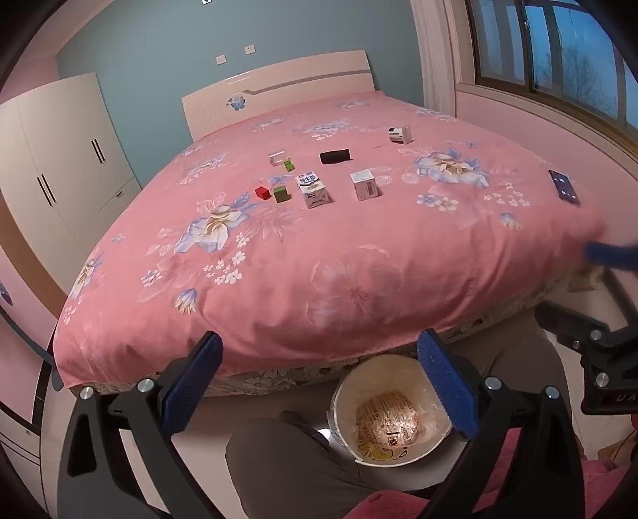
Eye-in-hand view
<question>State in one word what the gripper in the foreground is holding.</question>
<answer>Nothing</answer>
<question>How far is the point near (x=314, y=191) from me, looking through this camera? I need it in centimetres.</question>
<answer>47.6 centimeters</answer>
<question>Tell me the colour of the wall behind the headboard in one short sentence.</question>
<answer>The wall behind the headboard is blue-green.</answer>
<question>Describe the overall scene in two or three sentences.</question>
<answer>A bedroom is seen through a wide-angle lens, with a large bed under a floral cover and several small blocks, boxes and other items scattered on top. Black gripper arms with blue pads reach in from the lower part of the view, near an open bucket on the floor. A wardrobe stands on the left and a window is on the right.</answer>
